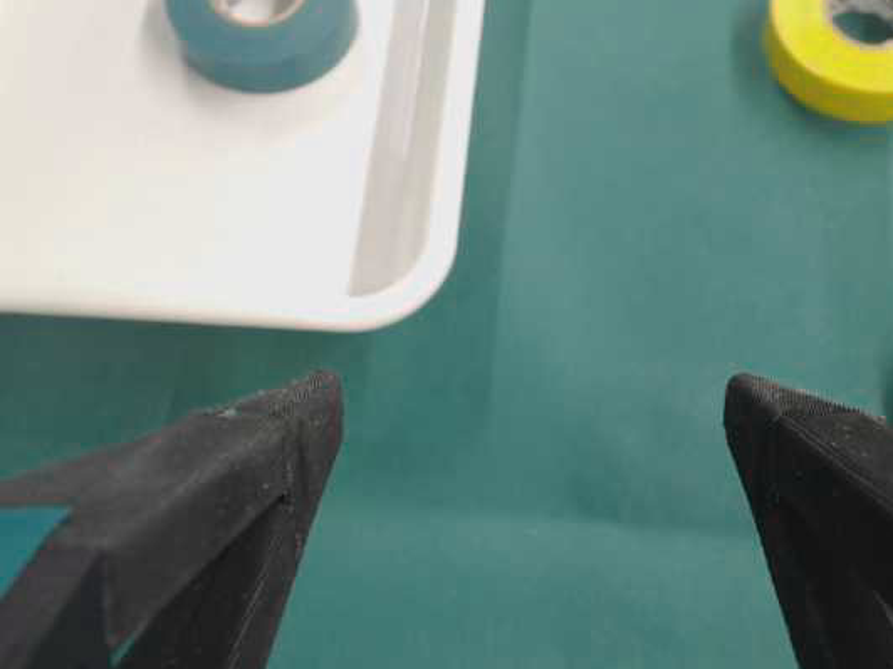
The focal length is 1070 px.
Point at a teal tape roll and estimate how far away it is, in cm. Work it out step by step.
Pixel: (262, 25)
Edge pixels: (173, 25), (356, 25)
Size in pixels = 356 − 173 = 183 px
Physical size ≈ 6.7 cm
Distance = focal length × physical size / size in pixels = 1070 × 6.7 / 183 = 39.2 cm
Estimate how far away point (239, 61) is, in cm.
38.9
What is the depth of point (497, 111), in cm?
40.2
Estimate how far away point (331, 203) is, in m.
0.39
